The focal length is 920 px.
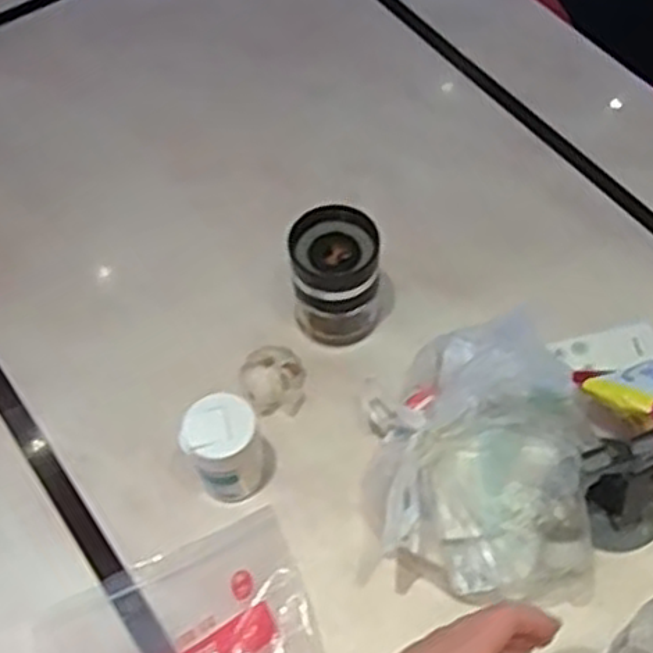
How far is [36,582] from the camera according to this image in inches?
27.08

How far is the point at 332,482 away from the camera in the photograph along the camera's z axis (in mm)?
728

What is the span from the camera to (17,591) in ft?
2.244

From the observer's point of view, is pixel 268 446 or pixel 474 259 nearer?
pixel 268 446

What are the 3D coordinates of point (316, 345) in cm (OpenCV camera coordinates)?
(-0.9, 1.6, 79.4)

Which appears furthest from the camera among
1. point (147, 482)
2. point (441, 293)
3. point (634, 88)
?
point (634, 88)

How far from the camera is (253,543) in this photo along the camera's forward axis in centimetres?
68.5

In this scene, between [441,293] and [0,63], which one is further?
[0,63]

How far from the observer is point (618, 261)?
80.2 centimetres

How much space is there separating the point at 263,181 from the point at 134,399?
258 mm

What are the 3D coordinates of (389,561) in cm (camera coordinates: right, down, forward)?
(4.7, 17.4, 68.6)

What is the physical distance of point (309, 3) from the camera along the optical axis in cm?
104.9

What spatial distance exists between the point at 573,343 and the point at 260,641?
350mm

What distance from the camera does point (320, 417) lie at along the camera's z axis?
756 millimetres

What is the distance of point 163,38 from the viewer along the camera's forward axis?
3.332 ft

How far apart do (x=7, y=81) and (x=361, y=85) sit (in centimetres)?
37.4

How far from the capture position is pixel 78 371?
0.784 meters

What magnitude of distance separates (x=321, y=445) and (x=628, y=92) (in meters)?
0.533

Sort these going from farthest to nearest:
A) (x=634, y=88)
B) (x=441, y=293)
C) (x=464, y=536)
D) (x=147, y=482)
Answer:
(x=634, y=88) → (x=441, y=293) → (x=147, y=482) → (x=464, y=536)

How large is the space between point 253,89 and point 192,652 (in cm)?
58.3

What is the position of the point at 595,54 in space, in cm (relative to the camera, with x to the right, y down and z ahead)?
(30.2, -30.6, 101.1)

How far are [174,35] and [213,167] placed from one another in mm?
207

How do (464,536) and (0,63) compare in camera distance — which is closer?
(464,536)
